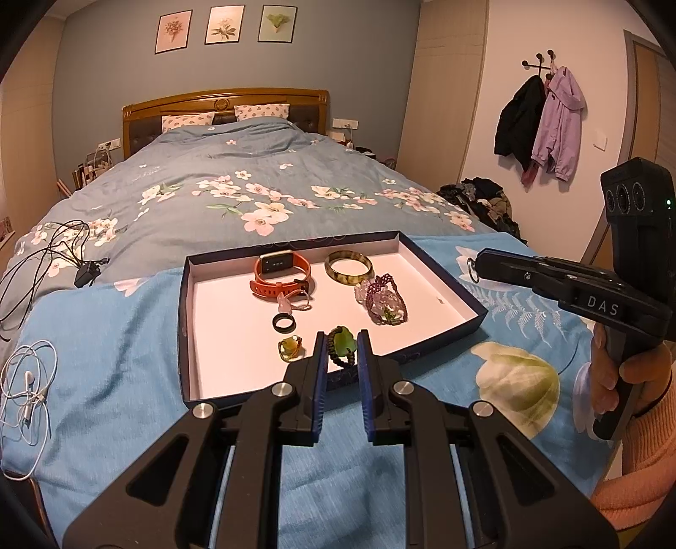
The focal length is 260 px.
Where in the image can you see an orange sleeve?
[649, 450]

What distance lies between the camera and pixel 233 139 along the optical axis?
145.6cm

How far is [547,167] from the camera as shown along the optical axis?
113.3 cm

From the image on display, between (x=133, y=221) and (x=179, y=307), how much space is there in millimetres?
524

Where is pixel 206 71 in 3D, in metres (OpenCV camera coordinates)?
(-1.101, -1.648, 1.427)

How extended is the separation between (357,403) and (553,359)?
25.8 cm

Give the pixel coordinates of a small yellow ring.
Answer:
(290, 349)

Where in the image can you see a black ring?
(284,323)

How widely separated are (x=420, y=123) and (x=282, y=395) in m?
2.66

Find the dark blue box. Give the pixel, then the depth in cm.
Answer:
[440, 270], 32.0 cm

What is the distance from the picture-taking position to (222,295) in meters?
0.27

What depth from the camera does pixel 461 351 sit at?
0.24m

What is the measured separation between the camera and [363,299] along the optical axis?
28.1 cm

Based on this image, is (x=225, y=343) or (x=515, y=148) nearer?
(x=225, y=343)

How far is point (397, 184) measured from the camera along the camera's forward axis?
104.8 centimetres

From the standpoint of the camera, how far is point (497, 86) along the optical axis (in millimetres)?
1265

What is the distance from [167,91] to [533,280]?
8.196ft

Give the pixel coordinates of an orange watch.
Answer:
[281, 277]

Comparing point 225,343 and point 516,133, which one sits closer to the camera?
point 225,343

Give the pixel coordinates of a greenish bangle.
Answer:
[349,266]

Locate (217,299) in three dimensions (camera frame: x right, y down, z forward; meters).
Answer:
(-0.135, 0.029, 0.262)

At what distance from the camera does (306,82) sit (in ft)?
5.95

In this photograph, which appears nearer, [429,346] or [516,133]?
[429,346]
